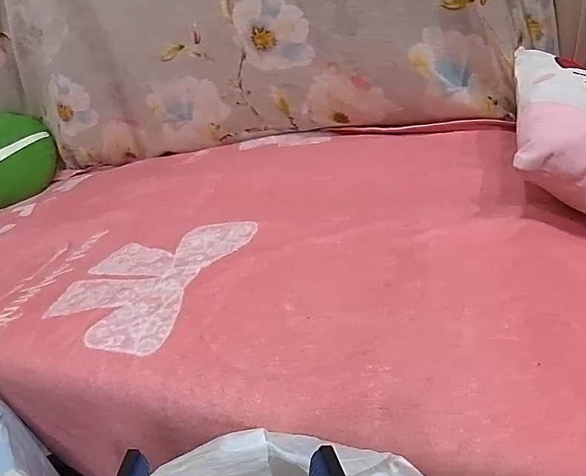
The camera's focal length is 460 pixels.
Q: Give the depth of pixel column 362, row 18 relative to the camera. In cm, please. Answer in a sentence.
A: Seen from the camera, pixel column 362, row 18 lies at a depth of 77 centimetres.
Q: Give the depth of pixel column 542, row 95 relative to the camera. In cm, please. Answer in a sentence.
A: Seen from the camera, pixel column 542, row 95 lies at a depth of 53 centimetres.
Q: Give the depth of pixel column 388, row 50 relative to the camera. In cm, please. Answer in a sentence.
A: Seen from the camera, pixel column 388, row 50 lies at a depth of 79 centimetres.
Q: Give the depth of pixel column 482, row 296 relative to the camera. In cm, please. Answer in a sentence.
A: Seen from the camera, pixel column 482, row 296 lies at a depth of 41 centimetres.
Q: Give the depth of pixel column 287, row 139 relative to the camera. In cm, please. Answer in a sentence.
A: Seen from the camera, pixel column 287, row 139 lies at a depth of 96 centimetres.
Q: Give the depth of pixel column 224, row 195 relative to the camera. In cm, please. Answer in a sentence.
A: Seen from the camera, pixel column 224, row 195 lies at a depth of 75 centimetres.
